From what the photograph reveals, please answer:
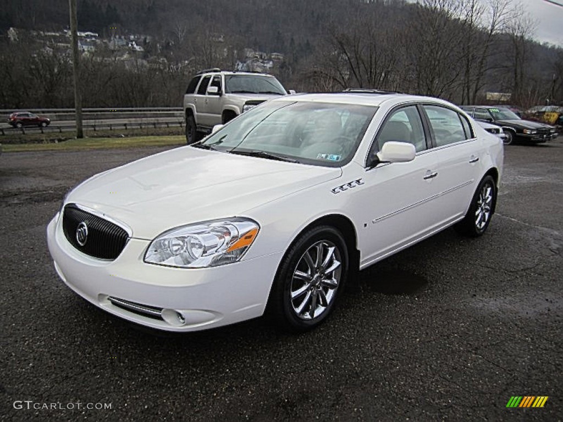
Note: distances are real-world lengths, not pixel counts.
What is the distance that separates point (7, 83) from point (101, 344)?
166 ft

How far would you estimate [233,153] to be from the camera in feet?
12.2

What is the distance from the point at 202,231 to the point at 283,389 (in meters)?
1.00

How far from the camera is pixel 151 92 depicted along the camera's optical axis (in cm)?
5419

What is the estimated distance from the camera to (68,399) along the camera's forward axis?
2264 mm

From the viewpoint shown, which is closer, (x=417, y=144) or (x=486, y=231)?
(x=417, y=144)

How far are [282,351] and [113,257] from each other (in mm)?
1192

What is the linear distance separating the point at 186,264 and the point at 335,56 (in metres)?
33.4

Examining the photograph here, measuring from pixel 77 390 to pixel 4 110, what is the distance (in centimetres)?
4232

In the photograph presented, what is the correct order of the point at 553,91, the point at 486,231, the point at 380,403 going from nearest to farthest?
the point at 380,403 < the point at 486,231 < the point at 553,91

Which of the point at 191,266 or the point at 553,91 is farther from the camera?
the point at 553,91

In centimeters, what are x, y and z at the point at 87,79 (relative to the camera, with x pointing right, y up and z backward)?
(-2244, 1514, -4966)

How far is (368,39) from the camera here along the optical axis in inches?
1227

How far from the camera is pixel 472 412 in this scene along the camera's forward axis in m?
2.27

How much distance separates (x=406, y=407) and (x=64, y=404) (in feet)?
5.87

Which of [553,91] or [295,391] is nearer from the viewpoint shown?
[295,391]

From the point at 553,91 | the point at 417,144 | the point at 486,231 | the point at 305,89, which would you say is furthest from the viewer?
the point at 553,91

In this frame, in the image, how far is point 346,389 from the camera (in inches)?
95.1

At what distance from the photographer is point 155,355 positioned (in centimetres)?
266

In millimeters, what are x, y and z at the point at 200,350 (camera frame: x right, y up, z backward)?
(-510, -887, -2725)

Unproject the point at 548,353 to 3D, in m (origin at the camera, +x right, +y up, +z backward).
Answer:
(1.76, -0.93, -2.83)

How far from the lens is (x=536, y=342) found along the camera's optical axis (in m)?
2.95

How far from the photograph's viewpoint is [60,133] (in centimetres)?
2664
